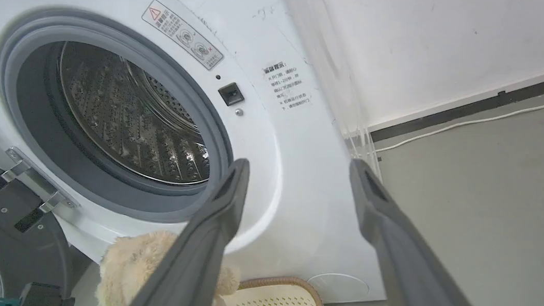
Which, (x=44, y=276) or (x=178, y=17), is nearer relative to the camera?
(x=178, y=17)

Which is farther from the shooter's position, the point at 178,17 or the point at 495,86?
the point at 495,86

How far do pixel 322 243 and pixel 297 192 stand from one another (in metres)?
0.11

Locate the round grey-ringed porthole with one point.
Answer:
(114,117)

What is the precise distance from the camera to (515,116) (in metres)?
0.65

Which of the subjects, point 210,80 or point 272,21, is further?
point 210,80

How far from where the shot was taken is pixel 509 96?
665 mm

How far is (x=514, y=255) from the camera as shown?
423mm

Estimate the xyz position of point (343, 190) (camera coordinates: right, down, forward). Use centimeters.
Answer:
(8.8, 4.6, 30.8)

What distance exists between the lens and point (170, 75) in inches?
11.18

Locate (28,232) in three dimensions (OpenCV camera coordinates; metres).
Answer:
(-0.402, 0.132, 0.432)

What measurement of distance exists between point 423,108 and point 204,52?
0.74m

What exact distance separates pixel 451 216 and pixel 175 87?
0.61 meters

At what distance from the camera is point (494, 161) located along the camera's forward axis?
583 millimetres

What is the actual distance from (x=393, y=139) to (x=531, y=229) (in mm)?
445

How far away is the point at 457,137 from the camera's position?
699mm

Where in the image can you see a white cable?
(485,120)

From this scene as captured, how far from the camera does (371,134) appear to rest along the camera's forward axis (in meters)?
0.85

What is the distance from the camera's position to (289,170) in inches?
12.06
